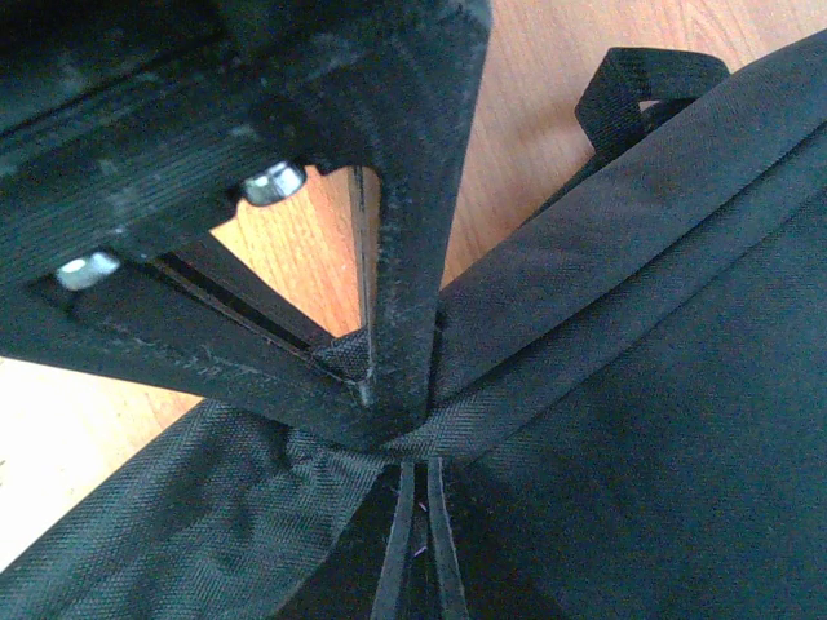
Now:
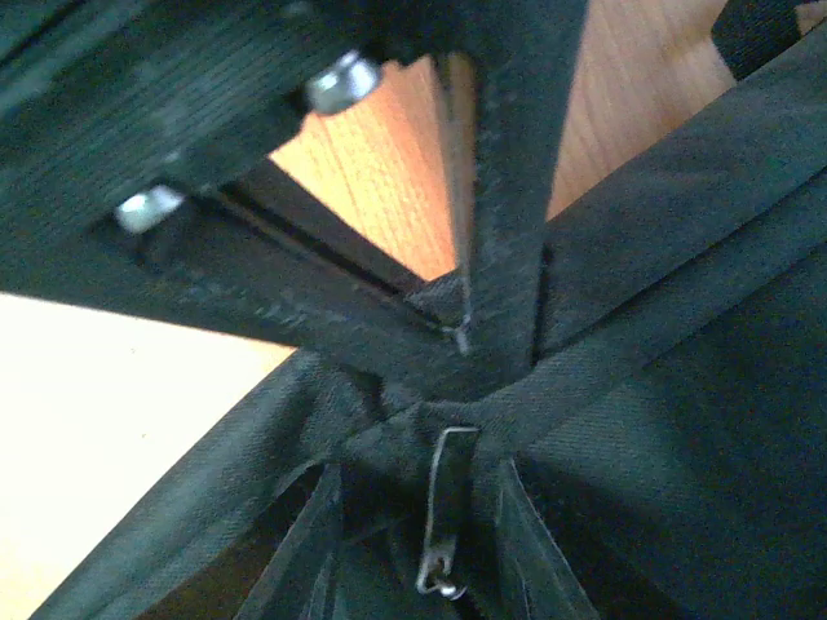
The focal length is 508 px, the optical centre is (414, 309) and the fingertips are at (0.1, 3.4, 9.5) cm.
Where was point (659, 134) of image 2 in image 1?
[522, 214]
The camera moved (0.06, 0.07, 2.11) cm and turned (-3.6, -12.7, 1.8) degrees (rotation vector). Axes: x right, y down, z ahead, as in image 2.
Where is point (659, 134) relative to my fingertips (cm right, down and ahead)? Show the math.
Match in image 1: (522, 214)
Lens distortion: too large to triangulate
Depth ~ 20.3 cm
Right of the camera = (x - centre x) * depth / focal length = (659 - 414) * 20.3 / 508 = 9.8 cm
Down from the camera = (y - centre y) * depth / focal length = (134 - 309) * 20.3 / 508 = -7.0 cm
From the fingertips = (right, down, depth) - fingertips = (9.8, -7.0, 20.3) - (0.1, 3.4, 9.5) = (9.7, -10.4, 10.8) cm
Between the fingers? no
